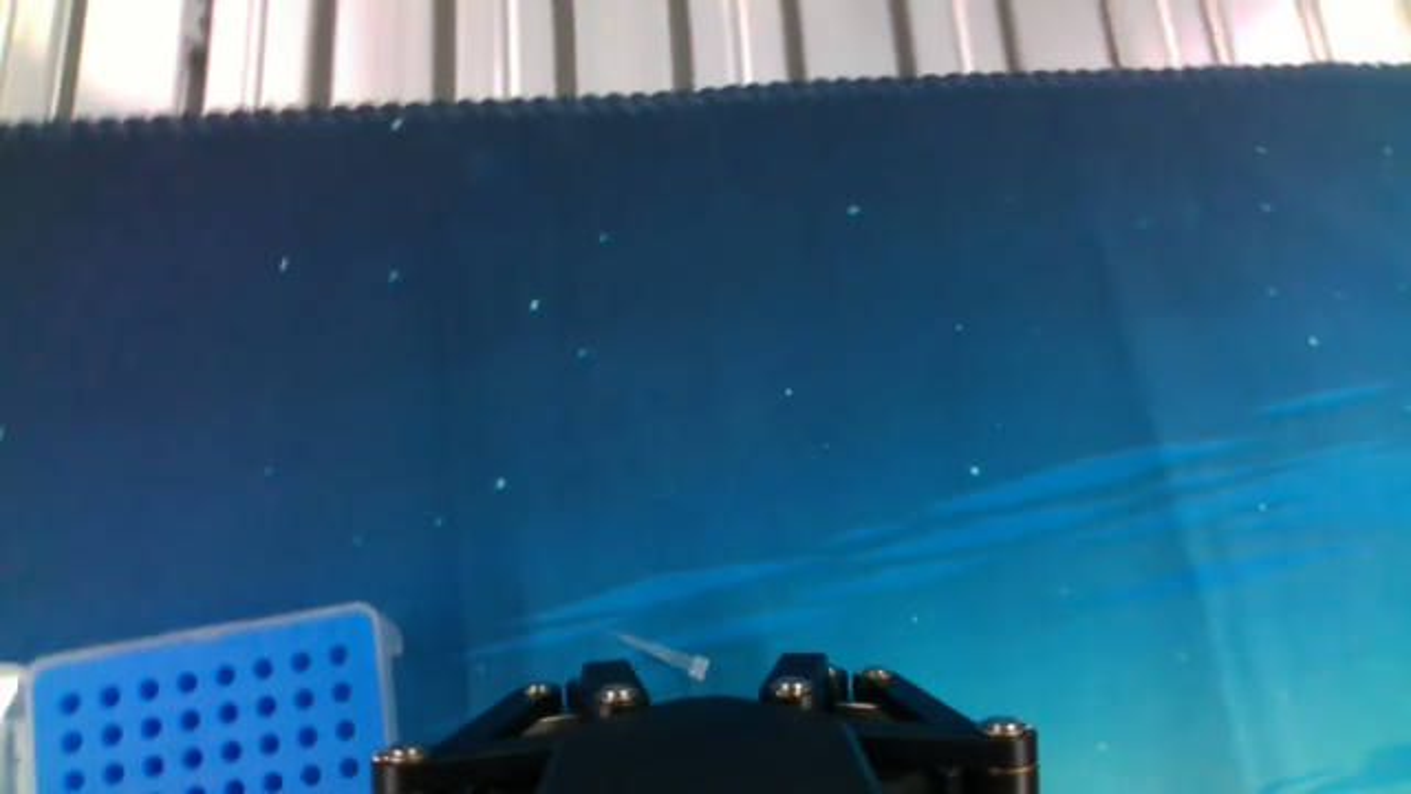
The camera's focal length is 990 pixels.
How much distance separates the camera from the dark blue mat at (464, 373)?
30.8 cm.

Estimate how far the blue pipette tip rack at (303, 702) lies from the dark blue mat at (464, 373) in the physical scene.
10.7 cm.

